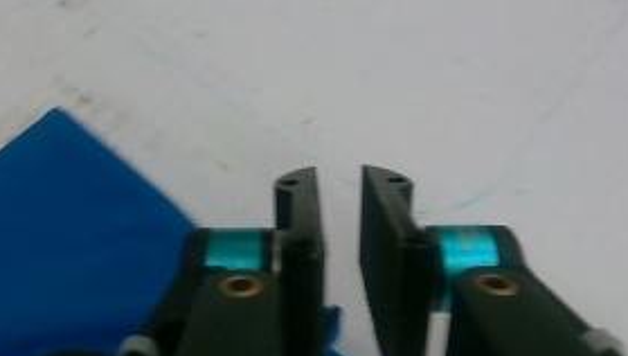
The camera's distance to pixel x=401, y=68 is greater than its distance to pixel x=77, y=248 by 4.9 centimeters.
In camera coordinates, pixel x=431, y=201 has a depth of 18.3 centimeters.
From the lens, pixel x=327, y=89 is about 21.6 centimeters away.
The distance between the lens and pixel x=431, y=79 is 21.7 centimeters.
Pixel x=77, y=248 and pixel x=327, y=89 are 12.0 centimeters apart.
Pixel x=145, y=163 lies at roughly 19.7 centimeters from the camera.
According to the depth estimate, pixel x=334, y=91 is 21.6 centimeters from the camera.
